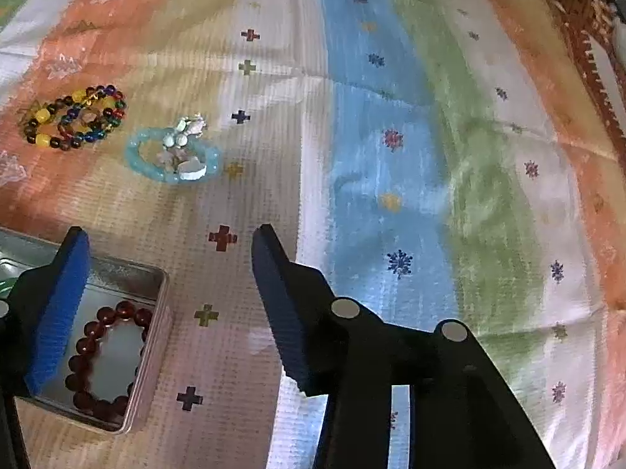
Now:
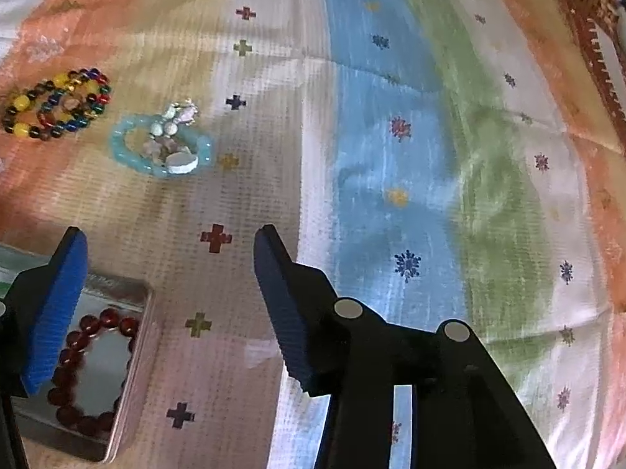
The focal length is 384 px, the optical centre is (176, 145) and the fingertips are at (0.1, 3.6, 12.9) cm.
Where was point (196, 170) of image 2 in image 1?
[205, 178]
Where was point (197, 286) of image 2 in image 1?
[205, 282]
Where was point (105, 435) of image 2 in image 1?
[118, 418]
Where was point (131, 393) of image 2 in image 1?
[144, 378]
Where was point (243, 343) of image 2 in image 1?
[247, 331]
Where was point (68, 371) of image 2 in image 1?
[85, 359]
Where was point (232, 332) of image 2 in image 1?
[236, 321]
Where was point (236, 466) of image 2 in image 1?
[240, 447]
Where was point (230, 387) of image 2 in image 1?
[235, 372]
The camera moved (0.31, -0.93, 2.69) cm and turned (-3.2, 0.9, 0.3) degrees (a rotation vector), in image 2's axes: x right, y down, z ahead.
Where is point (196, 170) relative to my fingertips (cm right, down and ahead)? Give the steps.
Match in image 1: (205, 178)
Lens distortion: small
Without the rotation = (205, 178) rotated by (3.2, -0.9, -0.3) degrees = (199, 156)
Disparity in y = 156 - 170 = -14 px
Pixels from centre = 156 - 145 = 11 px
Depth = (focal length · move down - pixels from centre · move ahead) / disparity = (384 · (-0.93) - 11 · 2.69) / (-14) = (-357.12 - 29.59) / (-14) = -386.71 / (-14) = 27.6 cm
Right of the camera = (x - centre x) · depth / focal length = (196 - 176) · 27.6 / 384 = 1.4 cm
Down from the camera = (y - centre y) · depth / focal length = (170 - 145) · 27.6 / 384 = 1.8 cm
Offset = (right, down, depth) - fingertips = (1.4, 1.8, 27.6) - (0.1, 3.6, 12.9) = (1.3, -1.8, 14.7) cm
Is that point where the fingertips would close? no
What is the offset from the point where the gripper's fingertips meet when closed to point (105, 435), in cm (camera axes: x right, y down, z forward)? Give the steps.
Match in image 1: (118, 418)
Lens distortion: too large to triangulate
Estimated depth ≈ 16.8 cm
Right of the camera ≈ -4.0 cm
Down from the camera ≈ 16.4 cm
Offset = (right, down, depth) - fingertips = (-4.0, 16.4, 16.8) - (0.1, 3.6, 12.9) = (-4.1, 12.8, 3.9) cm
Is that point where the fingertips would close? no
